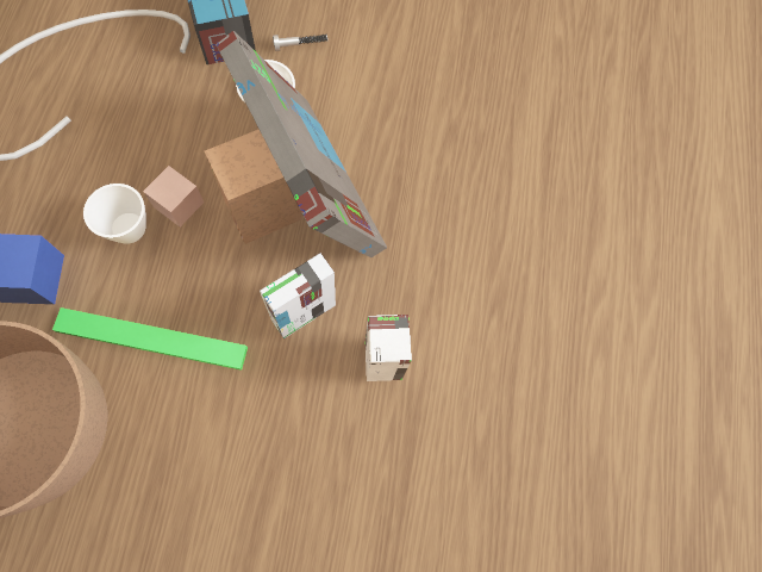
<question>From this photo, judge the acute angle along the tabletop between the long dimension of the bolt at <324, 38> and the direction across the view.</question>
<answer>10 deg</answer>
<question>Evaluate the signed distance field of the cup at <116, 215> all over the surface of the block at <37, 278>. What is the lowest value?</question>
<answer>3 centimetres</answer>
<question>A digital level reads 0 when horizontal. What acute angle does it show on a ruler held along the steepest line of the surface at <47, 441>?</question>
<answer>0 deg</answer>
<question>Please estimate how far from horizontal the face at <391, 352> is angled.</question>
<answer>0 deg</answer>
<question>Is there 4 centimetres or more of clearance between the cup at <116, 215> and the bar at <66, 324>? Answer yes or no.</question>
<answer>yes</answer>
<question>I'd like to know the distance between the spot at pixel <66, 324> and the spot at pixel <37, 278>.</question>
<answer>4 centimetres</answer>
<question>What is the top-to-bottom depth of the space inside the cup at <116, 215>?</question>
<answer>4 centimetres</answer>
